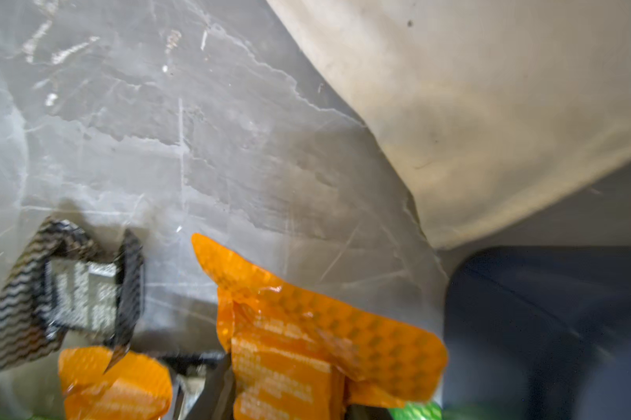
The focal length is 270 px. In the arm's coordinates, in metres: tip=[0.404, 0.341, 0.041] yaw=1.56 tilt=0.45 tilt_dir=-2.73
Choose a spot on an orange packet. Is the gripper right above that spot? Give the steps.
Orange packet: at (307, 348)
Where the gripper would land: (283, 367)
Error right in the image: about 0.012 m
Error up in the image: about 0.023 m
Image right, in the arm's axes = (cos(yaw), sin(yaw)) = (cos(1.56), sin(1.56)) = (0.011, 1.000)
Image up, in the arm's axes = (-sin(yaw), cos(yaw)) = (-1.000, 0.011)
Move = error right * image right + error up * image up = 0.012 * (0.011, 1.000) + 0.023 * (-1.000, 0.011) = (-0.023, 0.012) m
Target = tip + move = (0.404, 0.341) + (-0.023, 0.012) = (0.381, 0.353) m
Distance to move = sqrt((-0.023)^2 + 0.012^2) = 0.026 m
Lined up (within 0.02 m)? 0.026 >= 0.02, so no
